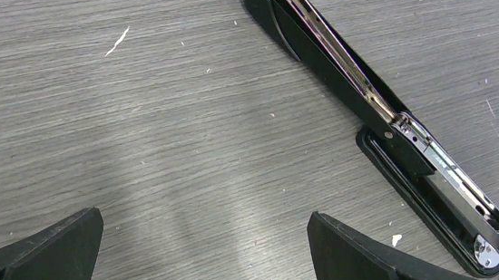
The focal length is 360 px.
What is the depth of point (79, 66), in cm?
21.9
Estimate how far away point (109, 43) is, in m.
0.226
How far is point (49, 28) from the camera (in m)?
0.218
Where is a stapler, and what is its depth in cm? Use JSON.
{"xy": [439, 191], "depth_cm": 25.0}
